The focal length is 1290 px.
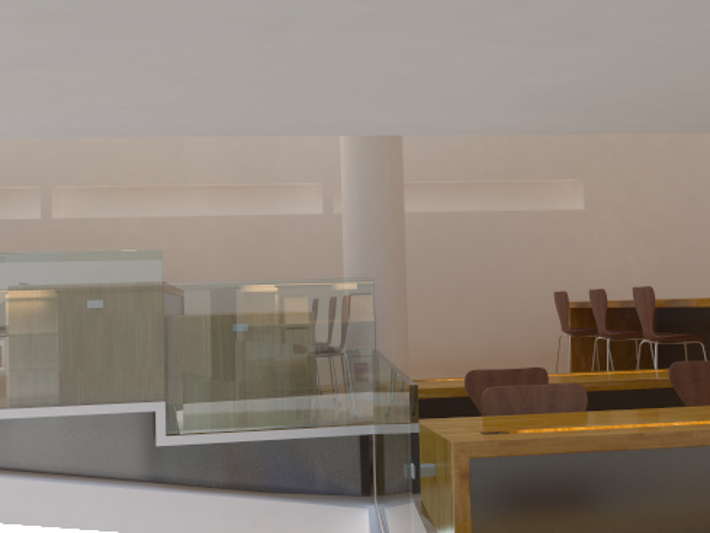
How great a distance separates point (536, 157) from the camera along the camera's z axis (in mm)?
10706

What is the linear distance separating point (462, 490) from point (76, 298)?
3.40 m

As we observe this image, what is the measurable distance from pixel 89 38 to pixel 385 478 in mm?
4511

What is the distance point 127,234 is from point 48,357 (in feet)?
12.8

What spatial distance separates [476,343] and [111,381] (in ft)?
15.0

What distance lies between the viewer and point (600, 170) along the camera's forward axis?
35.3ft

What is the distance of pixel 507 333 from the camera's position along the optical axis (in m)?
10.6

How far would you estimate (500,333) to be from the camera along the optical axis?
418 inches

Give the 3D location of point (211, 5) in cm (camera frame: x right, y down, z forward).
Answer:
(-11, -20, 101)

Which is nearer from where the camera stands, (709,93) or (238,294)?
(709,93)

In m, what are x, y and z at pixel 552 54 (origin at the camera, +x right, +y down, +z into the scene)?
(0.19, -0.21, 1.23)

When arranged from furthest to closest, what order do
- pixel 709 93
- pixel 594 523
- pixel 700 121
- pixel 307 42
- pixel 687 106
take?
pixel 594 523 → pixel 700 121 → pixel 687 106 → pixel 709 93 → pixel 307 42

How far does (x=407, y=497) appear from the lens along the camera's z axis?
391 centimetres

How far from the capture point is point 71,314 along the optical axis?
6.57 m

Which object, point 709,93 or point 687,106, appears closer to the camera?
point 709,93

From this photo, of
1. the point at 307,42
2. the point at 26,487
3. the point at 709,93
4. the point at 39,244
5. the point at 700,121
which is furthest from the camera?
the point at 39,244

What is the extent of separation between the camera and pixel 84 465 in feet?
22.3

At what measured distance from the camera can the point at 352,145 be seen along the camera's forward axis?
8.70m

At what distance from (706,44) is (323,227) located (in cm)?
934

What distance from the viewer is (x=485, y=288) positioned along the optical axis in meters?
10.6

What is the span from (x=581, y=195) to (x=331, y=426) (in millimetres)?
4701

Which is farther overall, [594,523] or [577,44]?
[594,523]

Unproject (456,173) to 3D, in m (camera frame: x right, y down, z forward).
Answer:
(0.84, -0.77, 10.63)
